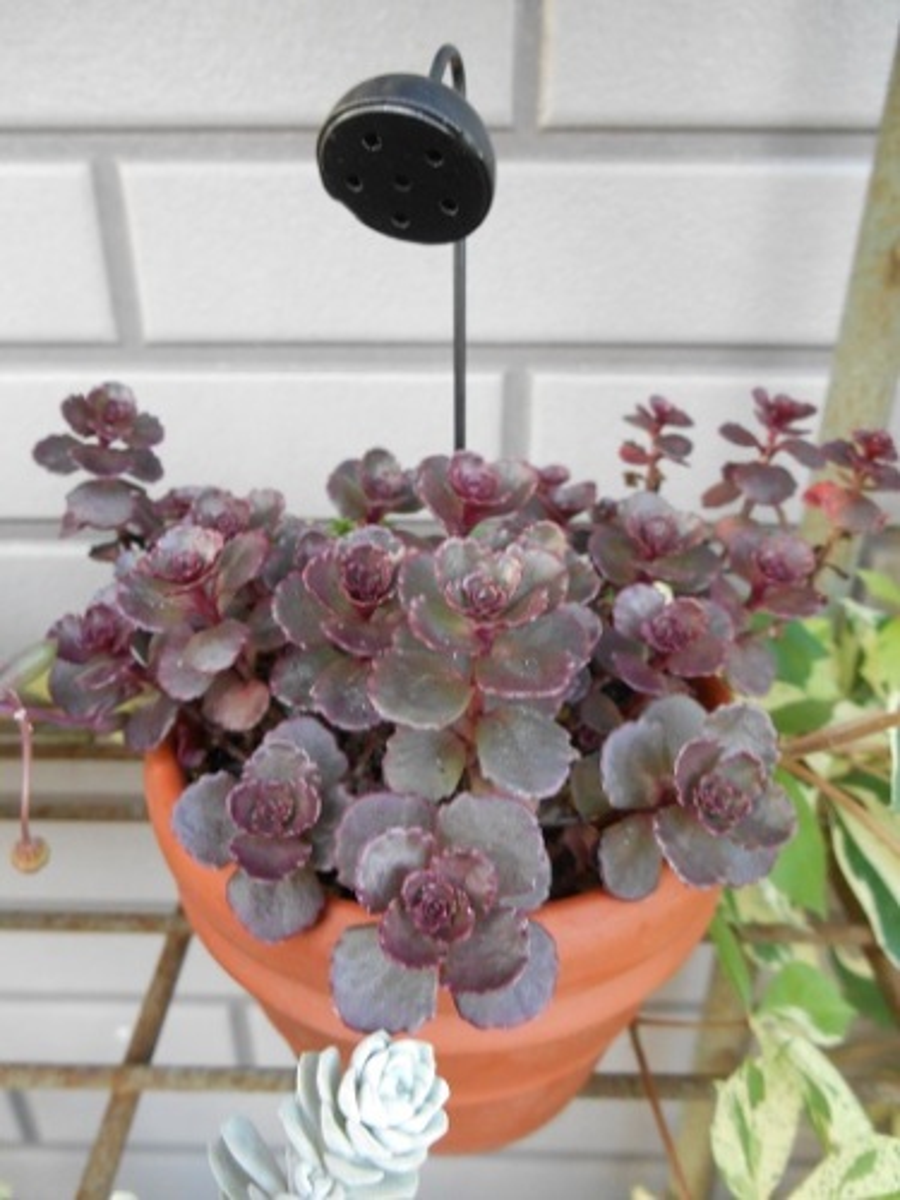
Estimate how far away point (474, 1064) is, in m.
0.206
